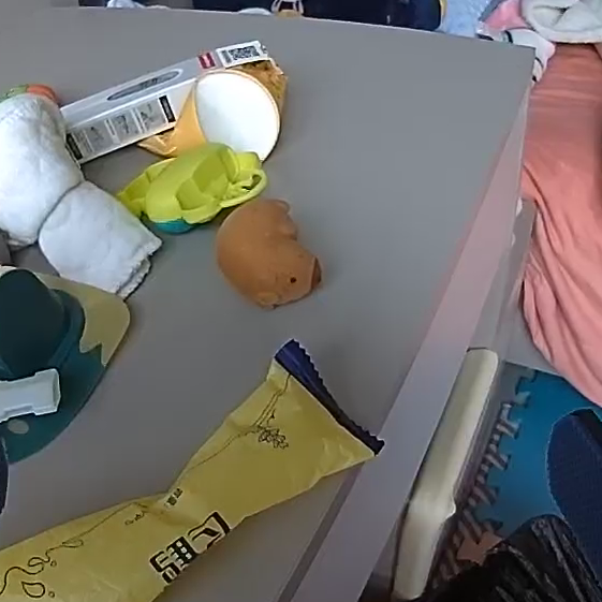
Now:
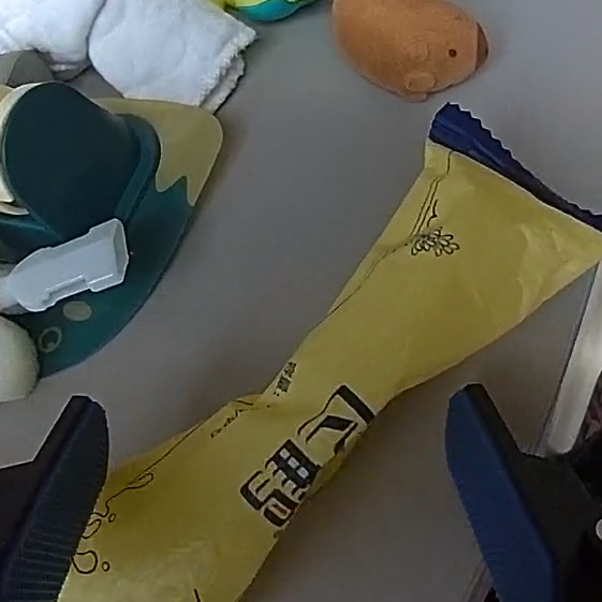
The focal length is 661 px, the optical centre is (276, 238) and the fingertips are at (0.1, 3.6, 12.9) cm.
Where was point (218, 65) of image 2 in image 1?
[131, 266]
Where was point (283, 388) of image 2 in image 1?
[171, 503]
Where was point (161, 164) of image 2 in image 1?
[84, 332]
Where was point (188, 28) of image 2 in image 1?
[113, 235]
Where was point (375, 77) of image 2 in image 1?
[238, 289]
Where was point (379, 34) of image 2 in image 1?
[244, 264]
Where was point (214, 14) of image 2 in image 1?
[132, 225]
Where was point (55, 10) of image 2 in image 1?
[19, 205]
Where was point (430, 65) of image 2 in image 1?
[276, 288]
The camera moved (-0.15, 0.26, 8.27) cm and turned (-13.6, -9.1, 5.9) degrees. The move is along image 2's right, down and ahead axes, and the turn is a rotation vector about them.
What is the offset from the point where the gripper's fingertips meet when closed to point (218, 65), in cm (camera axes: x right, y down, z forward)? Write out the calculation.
Match in image 1: (131, 266)
Lens distortion: too large to triangulate
Depth ≈ 20.3 cm
Right of the camera = (x - centre x) * depth / focal length = (218 - 276) * 20.3 / 661 = -1.8 cm
Down from the camera = (y - centre y) * depth / focal length = (65 - 238) * 20.3 / 661 = -5.3 cm
Offset = (right, down, depth) - fingertips = (-1.8, -5.3, 20.3) - (0.1, 3.6, 12.9) = (-1.9, -8.9, 7.4) cm
Would the fingertips close on that exact spot? no
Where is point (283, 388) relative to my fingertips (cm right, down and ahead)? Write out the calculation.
Match in image 1: (171, 503)
Lens distortion: too large to triangulate
Depth ≈ 12.4 cm
Right of the camera = (x - centre x) * depth / focal length = (283 - 276) * 12.4 / 661 = 0.1 cm
Down from the camera = (y - centre y) * depth / focal length = (388 - 238) * 12.4 / 661 = 2.8 cm
Offset = (right, down, depth) - fingertips = (0.1, 2.8, 12.4) - (0.1, 3.6, 12.9) = (0.0, -0.8, -0.5) cm
Would the fingertips close on that exact spot? yes
